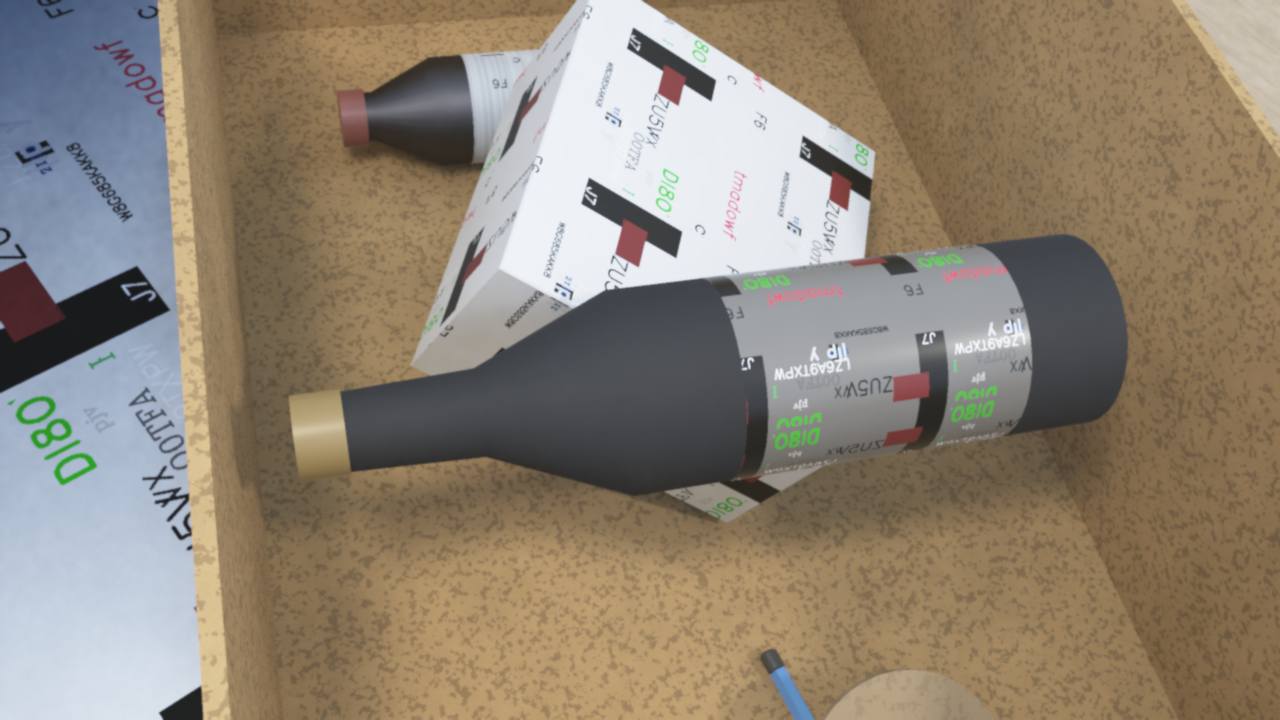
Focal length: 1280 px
Identify the one closer to the camera: pixel x=910, y=690 or pixel x=471, y=391.
Answer: pixel x=471, y=391
Identify the one closer to the camera: pixel x=766, y=282 or pixel x=237, y=335.
Answer: pixel x=766, y=282
Identify the one closer to the camera: the bottle @ x=760, y=372 or pixel x=1037, y=556.
Answer: the bottle @ x=760, y=372
Identify the one closer to the camera: pixel x=255, y=403 or pixel x=508, y=422.
Answer: pixel x=508, y=422
I'm wondering how far pixel x=237, y=335 is from the bottle @ x=760, y=372.
Answer: 24.4 centimeters
Any idea how far pixel x=910, y=690 is from pixel x=471, y=391?
Answer: 22.7 centimeters
Distance of pixel x=255, y=403 relative to pixel x=1037, y=556?
Answer: 38.3 centimeters
